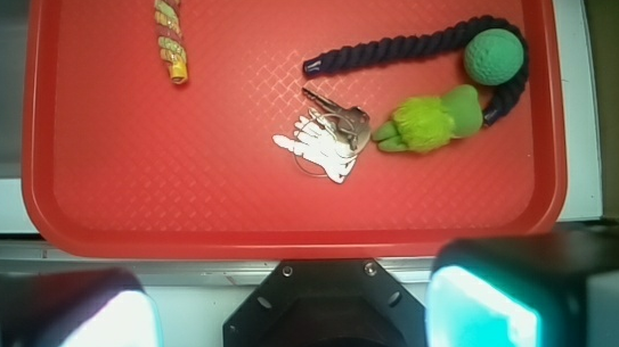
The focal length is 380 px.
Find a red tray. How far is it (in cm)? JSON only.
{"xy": [65, 214], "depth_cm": 27.8}
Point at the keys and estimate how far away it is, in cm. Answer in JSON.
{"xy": [324, 140], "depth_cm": 28.4}
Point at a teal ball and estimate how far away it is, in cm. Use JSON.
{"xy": [493, 56], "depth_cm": 25.4}
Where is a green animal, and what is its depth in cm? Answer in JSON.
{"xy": [429, 120], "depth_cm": 25.5}
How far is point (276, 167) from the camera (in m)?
0.284
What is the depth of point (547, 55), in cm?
28.2
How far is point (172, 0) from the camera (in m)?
0.279
